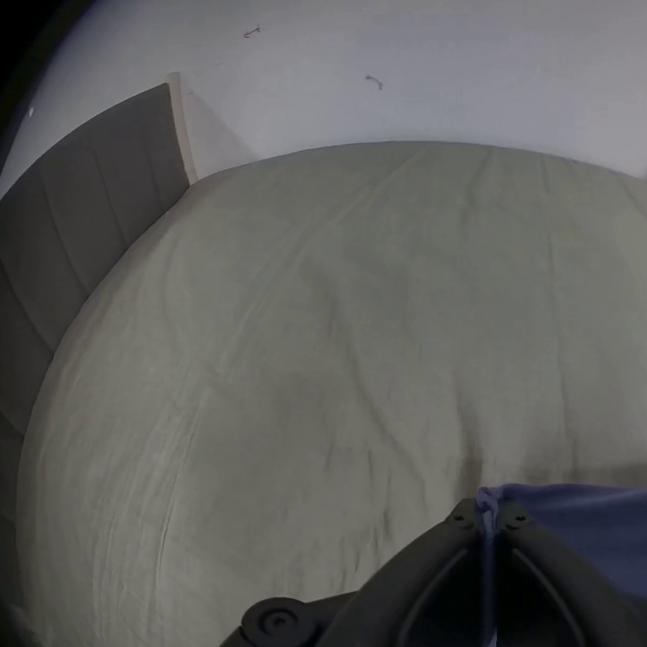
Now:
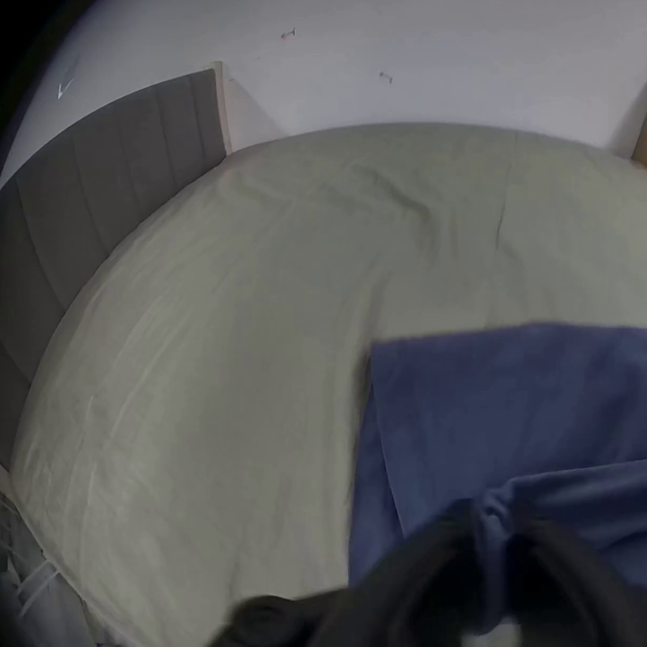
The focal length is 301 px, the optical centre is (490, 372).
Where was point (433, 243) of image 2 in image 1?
hidden
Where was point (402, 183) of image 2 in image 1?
[368, 338]
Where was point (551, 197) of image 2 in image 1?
[617, 353]
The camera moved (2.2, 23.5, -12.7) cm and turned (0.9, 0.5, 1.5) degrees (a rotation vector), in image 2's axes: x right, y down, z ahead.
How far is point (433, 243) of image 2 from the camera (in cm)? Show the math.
Match in image 1: hidden, so can't triangulate
Depth by eye ~ 25.5 cm
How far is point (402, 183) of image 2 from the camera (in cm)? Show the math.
Match in image 1: (368, 338)
Lens distortion: too large to triangulate
Depth by eye ~ 34.5 cm
